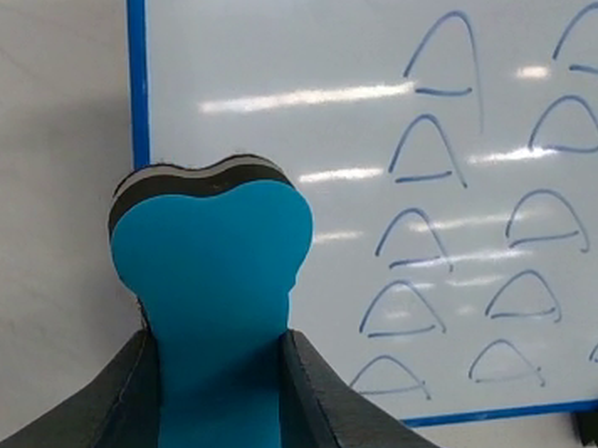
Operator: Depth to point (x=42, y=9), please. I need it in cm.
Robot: Roughly 34.1 cm.
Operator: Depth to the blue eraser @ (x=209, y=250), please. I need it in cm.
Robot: Roughly 13.3 cm.
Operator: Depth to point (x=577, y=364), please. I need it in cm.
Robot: Roughly 31.8 cm.
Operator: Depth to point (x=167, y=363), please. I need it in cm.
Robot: Roughly 13.9 cm.
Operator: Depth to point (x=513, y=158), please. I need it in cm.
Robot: Roughly 26.0 cm.
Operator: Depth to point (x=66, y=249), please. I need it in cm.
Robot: Roughly 31.4 cm.
